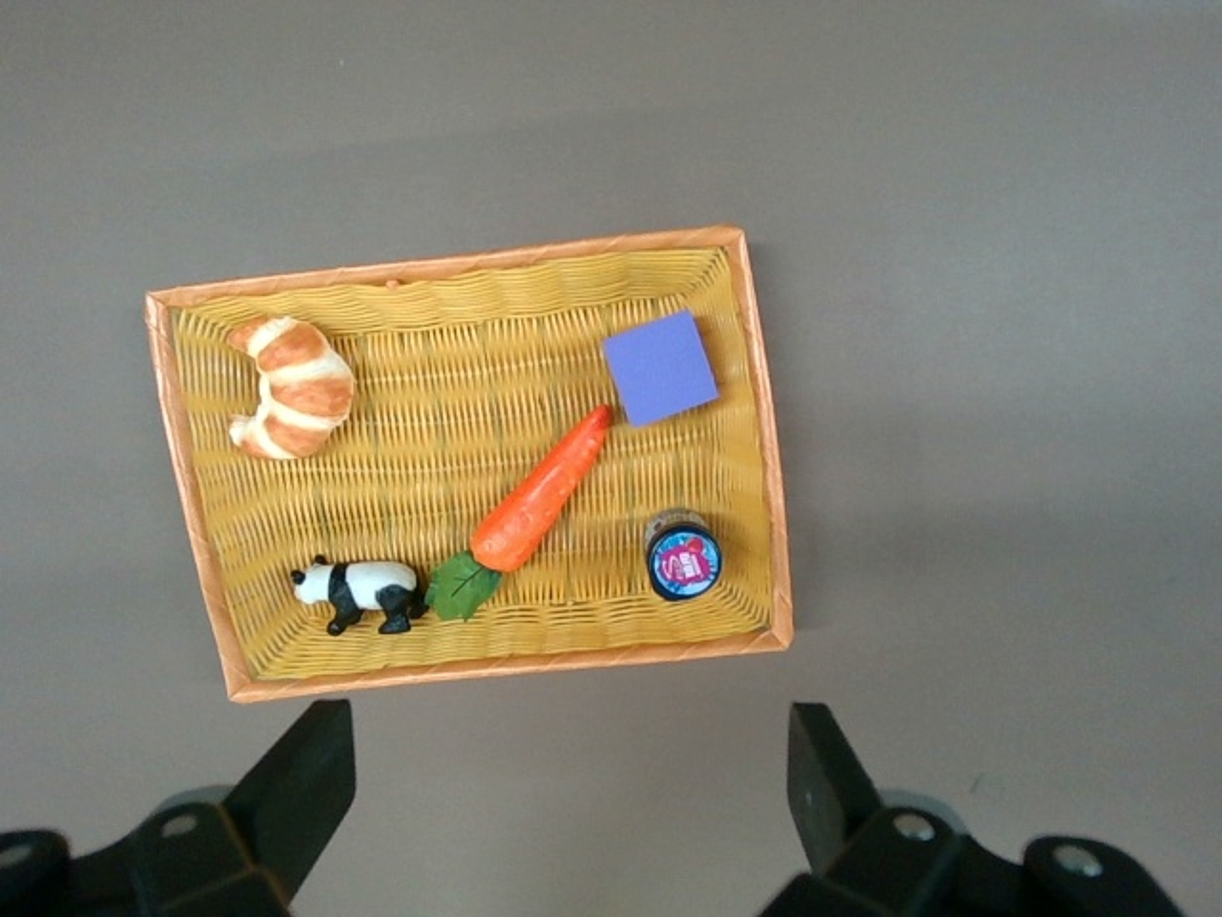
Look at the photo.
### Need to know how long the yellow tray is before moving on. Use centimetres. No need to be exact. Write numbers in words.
Forty centimetres.

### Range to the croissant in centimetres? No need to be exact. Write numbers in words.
Forty-nine centimetres.

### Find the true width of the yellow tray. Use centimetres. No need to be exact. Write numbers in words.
Twenty-eight centimetres.

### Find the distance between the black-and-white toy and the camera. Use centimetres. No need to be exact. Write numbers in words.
Fifty-three centimetres.

